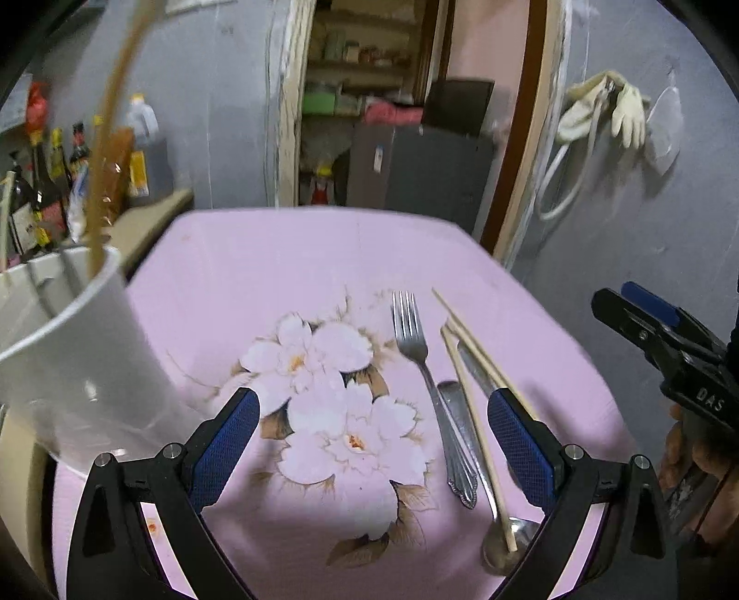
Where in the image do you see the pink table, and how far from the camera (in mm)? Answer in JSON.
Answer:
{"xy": [324, 259], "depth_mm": 310}

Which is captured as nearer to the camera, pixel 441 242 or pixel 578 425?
pixel 578 425

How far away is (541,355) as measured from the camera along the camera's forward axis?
236 millimetres

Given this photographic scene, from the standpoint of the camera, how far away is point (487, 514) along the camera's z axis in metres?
0.13

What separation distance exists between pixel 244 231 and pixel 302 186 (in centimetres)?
148.5

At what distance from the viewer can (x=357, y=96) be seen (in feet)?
4.71

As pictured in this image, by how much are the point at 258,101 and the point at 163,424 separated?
2.067 feet

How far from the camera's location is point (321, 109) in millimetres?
1363

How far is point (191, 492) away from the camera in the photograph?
0.05 metres

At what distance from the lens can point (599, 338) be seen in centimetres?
64.7

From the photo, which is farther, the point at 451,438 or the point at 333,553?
the point at 451,438

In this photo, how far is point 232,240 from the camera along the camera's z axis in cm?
32.1

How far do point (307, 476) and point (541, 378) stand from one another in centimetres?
20.3

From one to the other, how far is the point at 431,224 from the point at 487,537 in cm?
42.5

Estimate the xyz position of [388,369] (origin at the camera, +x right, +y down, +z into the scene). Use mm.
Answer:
(13, 44, 210)

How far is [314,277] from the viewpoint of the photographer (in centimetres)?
28.2

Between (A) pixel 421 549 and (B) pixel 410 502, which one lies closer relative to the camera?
(A) pixel 421 549

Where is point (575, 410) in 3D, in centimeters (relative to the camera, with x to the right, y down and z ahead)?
(17.7, 8.5, 18.7)
